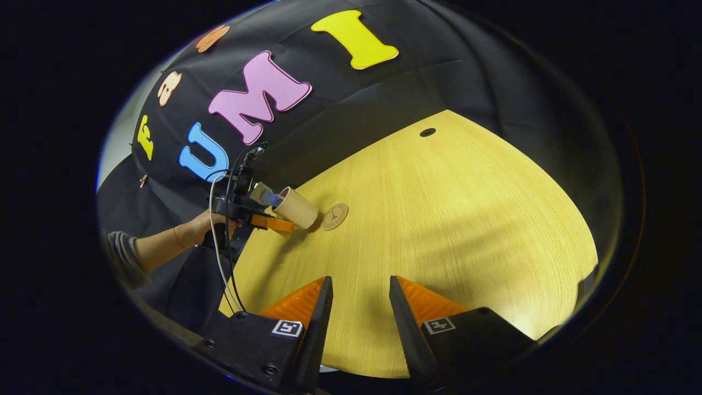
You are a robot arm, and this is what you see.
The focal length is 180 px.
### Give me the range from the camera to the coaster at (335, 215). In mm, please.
Maybe 438 mm.

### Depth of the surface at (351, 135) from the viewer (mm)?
The depth is 635 mm.

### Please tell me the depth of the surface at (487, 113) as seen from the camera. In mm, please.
Somewhere near 472 mm.

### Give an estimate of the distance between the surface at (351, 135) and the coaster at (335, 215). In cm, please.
It's about 38.7 cm.

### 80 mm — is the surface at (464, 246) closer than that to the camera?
No

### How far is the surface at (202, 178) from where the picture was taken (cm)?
I'd estimate 69.1 cm.

